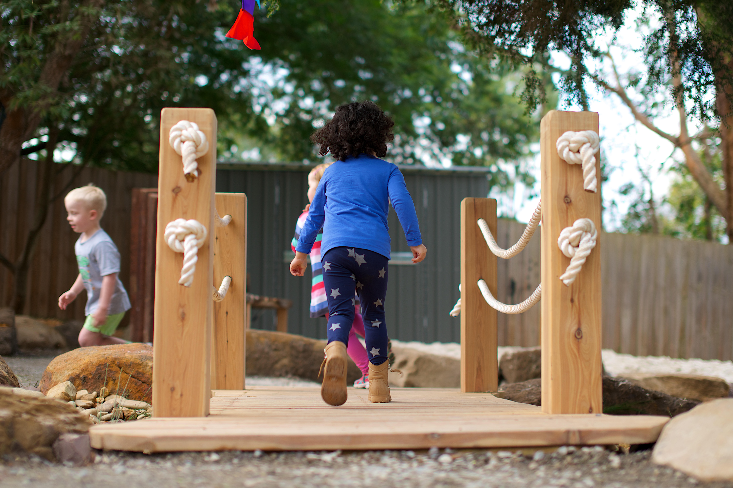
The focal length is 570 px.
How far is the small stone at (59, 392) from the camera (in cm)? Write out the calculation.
Edges: (47, 392), (76, 392)
True size ~ 15.0 cm
Size in pixels = 76 - 47 = 29 px
Distance from the camera = focal length * true size / size in pixels = 570 * 15.0 / 29 = 294.8 cm
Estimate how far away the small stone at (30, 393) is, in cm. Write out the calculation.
Edges: (11, 390), (44, 395)
True size ~ 12.2 cm
Size in pixels = sqrt((44 - 11)**2 + (395 - 390)**2) = 33 px
Distance from the camera = focal length * true size / size in pixels = 570 * 12.2 / 33 = 210.7 cm
